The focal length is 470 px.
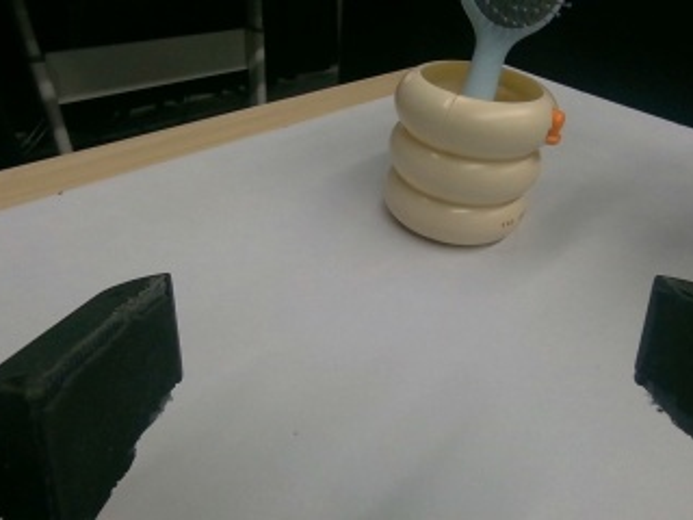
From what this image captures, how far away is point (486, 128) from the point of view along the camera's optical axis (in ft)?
0.87

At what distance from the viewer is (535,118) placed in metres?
0.27

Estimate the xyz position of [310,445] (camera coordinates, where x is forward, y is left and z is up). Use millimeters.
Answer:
(203, 15, -80)

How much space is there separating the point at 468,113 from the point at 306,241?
130 millimetres

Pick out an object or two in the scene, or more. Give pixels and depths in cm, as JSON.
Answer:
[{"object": "brush handle", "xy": [488, 59], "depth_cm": 28.7}, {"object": "cup", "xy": [464, 157], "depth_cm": 28.1}]

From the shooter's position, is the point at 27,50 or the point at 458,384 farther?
the point at 27,50

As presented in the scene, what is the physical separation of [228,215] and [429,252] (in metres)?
0.14

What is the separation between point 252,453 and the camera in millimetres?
198

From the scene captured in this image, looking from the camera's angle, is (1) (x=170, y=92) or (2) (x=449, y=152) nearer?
(2) (x=449, y=152)

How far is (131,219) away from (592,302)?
0.997 ft

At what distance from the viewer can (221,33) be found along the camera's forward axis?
1.71 meters

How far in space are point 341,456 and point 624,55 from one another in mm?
726

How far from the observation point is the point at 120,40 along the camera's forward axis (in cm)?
155.5

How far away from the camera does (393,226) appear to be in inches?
13.27

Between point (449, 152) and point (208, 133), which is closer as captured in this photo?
point (449, 152)

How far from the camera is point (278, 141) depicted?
42.4 centimetres

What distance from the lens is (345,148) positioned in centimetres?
42.6

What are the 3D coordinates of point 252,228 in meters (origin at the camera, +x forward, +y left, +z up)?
(0.321, 0.063, 0.021)
